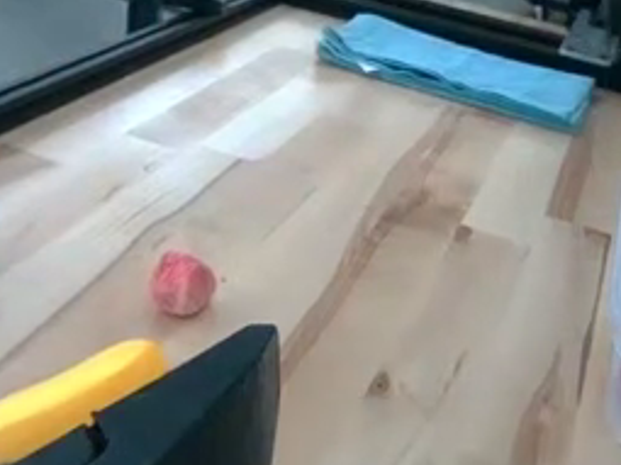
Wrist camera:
A grasp on the pink berry requires a jaw opening of about 2.8 centimeters.
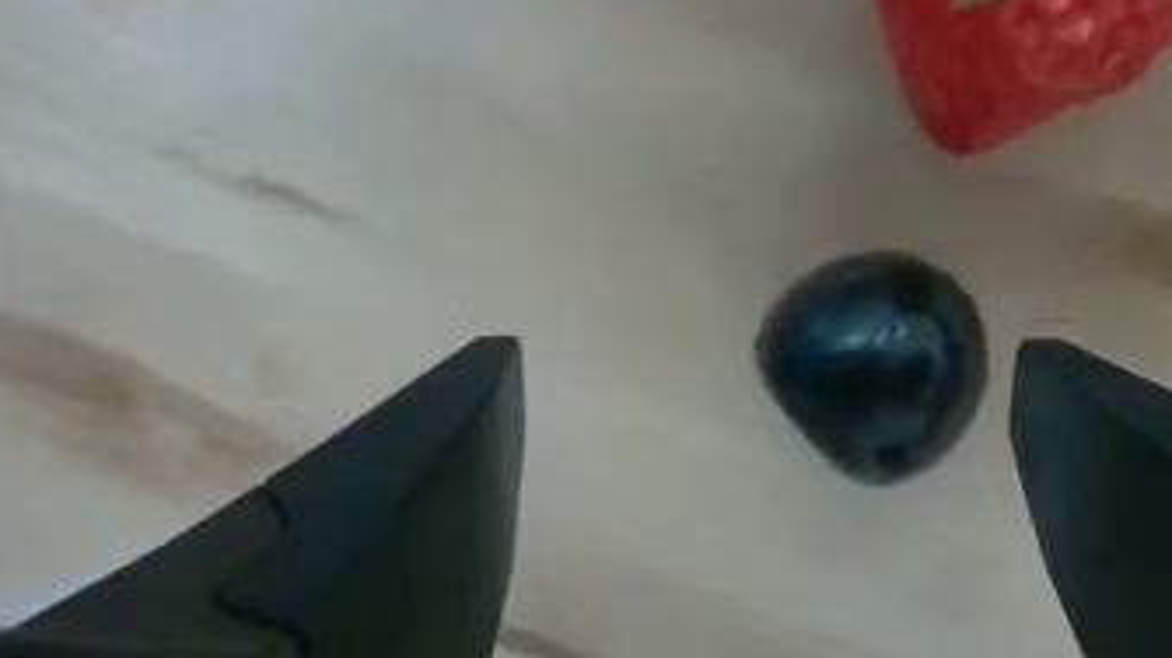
A grasp on the small dark berry requires a jaw opening of about 2.5 centimeters.
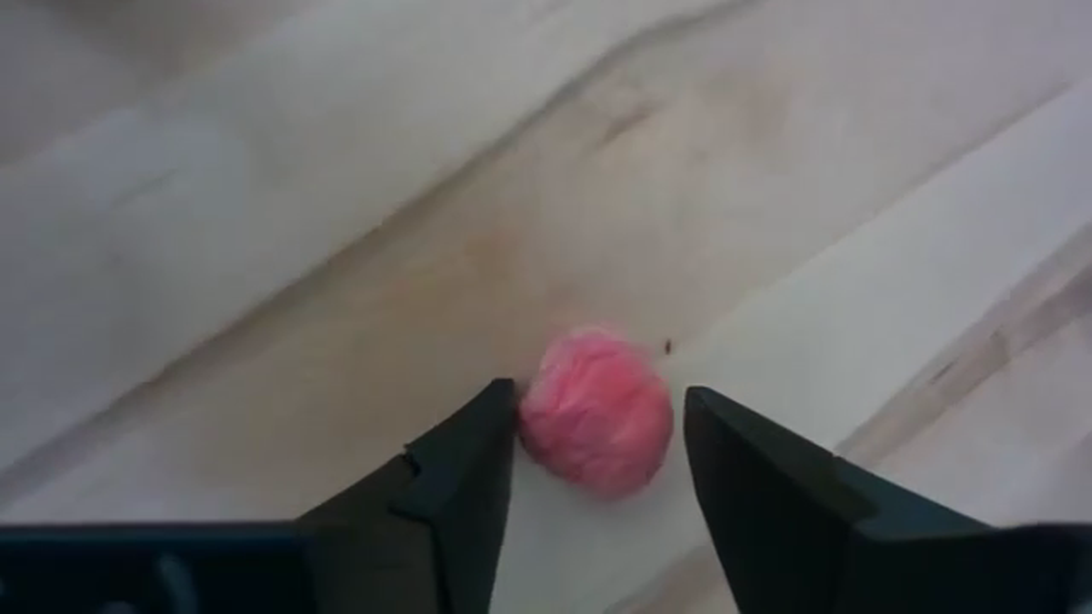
A grasp on the fuzzy pink berry requires a jaw opening of about 2.7 centimeters.
